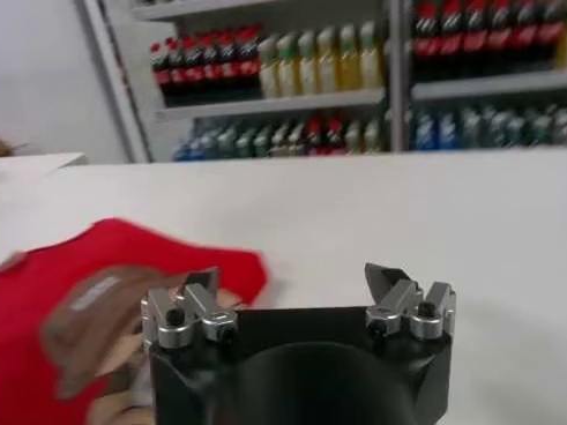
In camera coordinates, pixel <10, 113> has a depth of 248 centimeters.
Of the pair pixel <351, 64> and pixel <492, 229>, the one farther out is pixel <351, 64>.
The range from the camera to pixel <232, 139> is 156 centimeters.
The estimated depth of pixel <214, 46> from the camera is 140 centimeters.
